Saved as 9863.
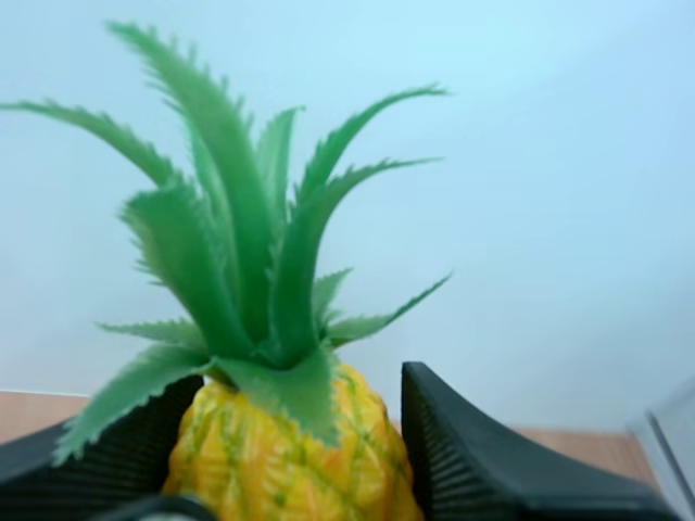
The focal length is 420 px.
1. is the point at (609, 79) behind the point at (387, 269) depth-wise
No
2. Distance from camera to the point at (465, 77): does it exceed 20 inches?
No
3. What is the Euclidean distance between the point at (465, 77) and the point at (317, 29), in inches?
3.1 inches
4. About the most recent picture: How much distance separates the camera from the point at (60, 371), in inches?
18.7 inches
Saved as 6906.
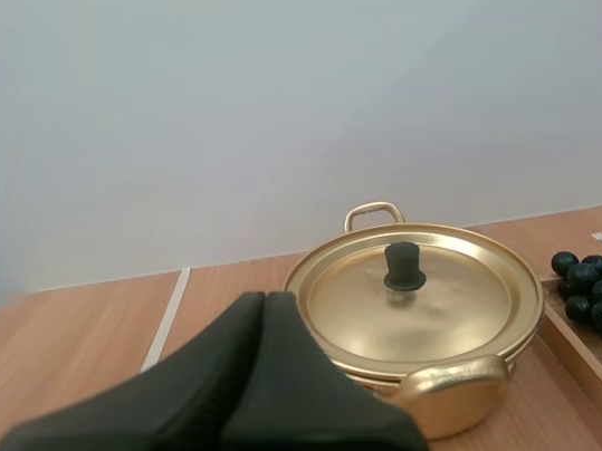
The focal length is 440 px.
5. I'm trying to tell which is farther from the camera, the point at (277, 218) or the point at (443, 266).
The point at (277, 218)
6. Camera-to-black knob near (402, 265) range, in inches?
11.1 inches
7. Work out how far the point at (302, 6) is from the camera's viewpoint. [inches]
15.6 inches
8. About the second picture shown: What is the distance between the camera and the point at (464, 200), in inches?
19.4 inches
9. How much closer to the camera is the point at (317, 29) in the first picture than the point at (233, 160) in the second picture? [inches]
10.4 inches
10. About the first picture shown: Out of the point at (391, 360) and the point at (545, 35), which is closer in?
The point at (545, 35)
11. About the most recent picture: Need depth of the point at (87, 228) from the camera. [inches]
19.6 inches
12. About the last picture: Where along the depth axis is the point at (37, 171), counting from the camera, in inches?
18.3 inches
